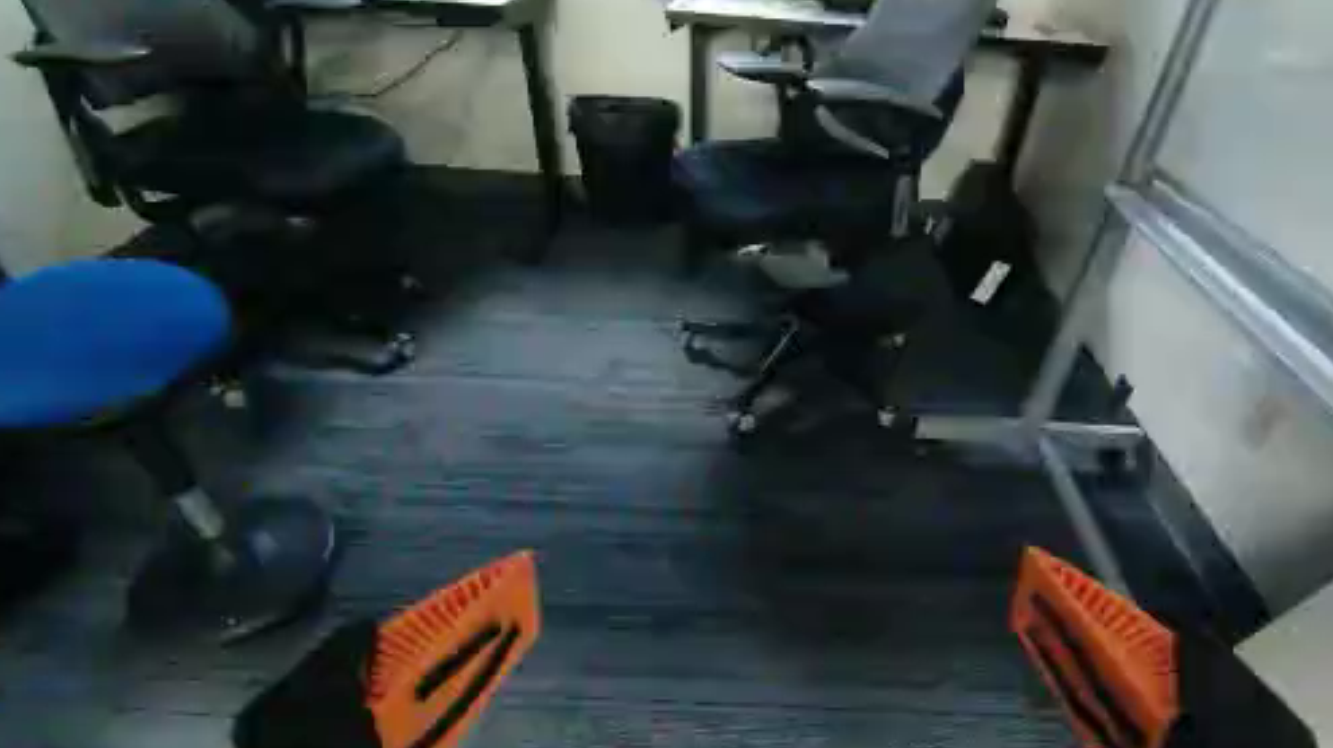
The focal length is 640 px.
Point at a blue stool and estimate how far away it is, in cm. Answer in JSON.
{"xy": [82, 343], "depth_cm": 78.9}
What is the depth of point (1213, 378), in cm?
131.7
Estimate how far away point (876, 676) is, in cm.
111.1
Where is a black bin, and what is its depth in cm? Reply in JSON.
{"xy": [626, 133], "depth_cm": 220.3}
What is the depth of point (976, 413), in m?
1.687
